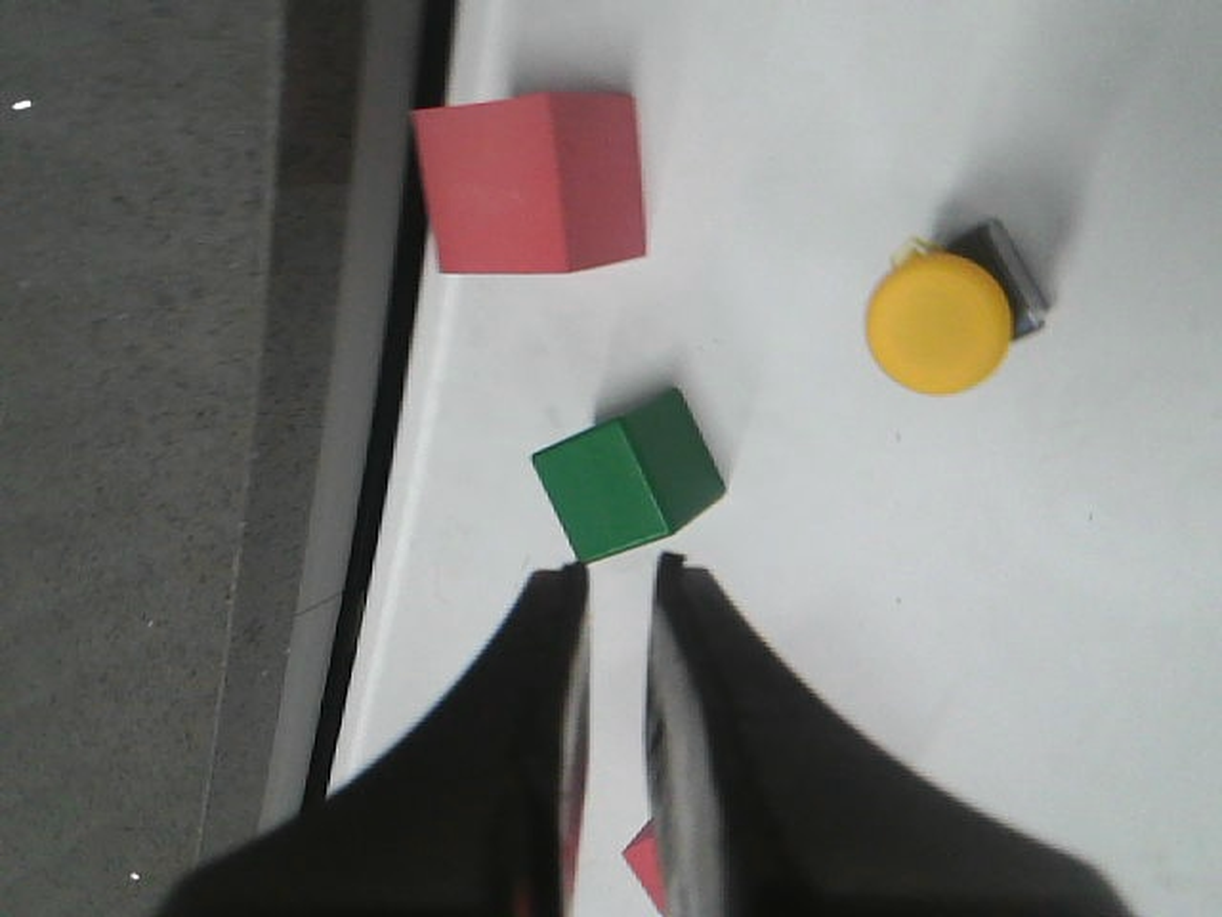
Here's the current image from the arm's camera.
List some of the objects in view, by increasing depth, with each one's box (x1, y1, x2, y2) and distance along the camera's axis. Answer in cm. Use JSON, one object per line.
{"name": "yellow ball", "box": [867, 252, 1012, 394], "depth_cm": 24.7}
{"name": "red cube", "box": [412, 92, 645, 273], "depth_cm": 31.8}
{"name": "green cube", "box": [533, 388, 726, 562], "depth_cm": 34.4}

